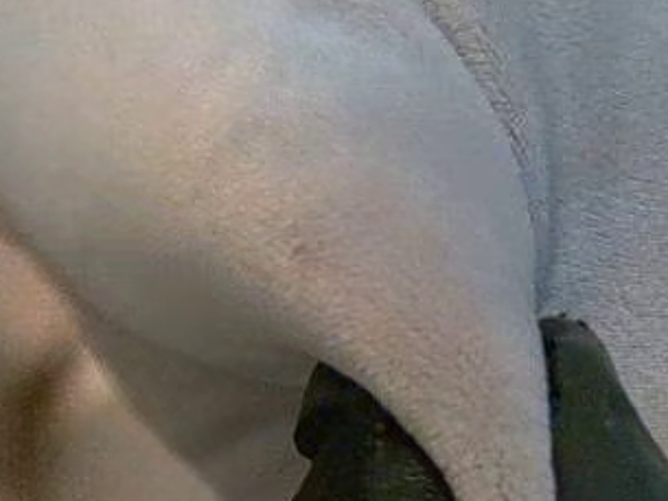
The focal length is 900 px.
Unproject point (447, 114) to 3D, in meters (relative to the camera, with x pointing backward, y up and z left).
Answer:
(-0.089, 0.013, -0.011)

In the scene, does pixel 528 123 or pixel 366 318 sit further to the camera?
pixel 528 123

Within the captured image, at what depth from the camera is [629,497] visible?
62 mm

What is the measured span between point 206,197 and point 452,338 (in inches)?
0.96

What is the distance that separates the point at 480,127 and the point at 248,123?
0.025 metres

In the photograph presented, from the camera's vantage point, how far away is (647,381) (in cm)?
9.4

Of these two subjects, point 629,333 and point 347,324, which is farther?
point 629,333

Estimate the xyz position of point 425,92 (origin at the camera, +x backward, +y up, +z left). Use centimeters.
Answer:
(-8.9, 1.5, -0.9)

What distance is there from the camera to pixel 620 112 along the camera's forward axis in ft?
0.353

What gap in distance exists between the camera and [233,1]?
9.6 centimetres

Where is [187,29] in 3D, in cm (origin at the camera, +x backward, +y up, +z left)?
(-9.4, 2.2, 1.5)

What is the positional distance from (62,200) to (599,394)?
0.210ft

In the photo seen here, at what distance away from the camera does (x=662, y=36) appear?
0.113 meters

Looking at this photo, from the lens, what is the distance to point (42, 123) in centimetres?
10.6

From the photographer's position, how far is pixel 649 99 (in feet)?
0.357

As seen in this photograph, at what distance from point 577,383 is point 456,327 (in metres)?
0.011

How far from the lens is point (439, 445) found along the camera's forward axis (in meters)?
0.064

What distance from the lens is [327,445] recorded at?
0.221ft

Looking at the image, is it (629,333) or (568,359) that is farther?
(629,333)

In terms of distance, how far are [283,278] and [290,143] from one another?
12 millimetres
